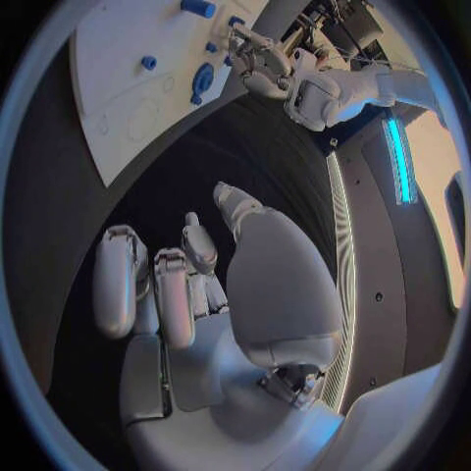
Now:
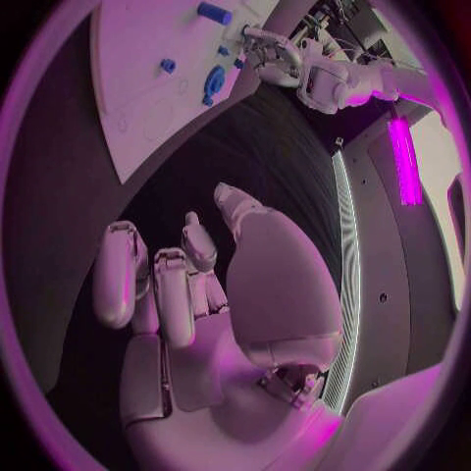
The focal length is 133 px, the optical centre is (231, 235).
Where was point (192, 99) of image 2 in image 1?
[179, 98]
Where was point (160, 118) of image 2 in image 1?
[144, 118]
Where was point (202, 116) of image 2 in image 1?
[191, 115]
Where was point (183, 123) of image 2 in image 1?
[171, 123]
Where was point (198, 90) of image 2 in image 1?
[185, 88]
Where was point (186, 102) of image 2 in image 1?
[173, 101]
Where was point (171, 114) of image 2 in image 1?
[156, 113]
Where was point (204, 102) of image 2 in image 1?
[192, 101]
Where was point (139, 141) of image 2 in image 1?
[123, 143]
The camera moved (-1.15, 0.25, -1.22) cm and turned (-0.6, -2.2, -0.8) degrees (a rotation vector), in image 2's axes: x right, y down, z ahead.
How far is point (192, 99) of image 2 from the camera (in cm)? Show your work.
In image 1: (179, 98)
Lens distortion: too large to triangulate
Estimated depth ≈ 20.7 cm
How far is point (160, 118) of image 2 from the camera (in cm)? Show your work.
In image 1: (144, 118)
Lens distortion: too large to triangulate
Estimated depth ≈ 16.3 cm
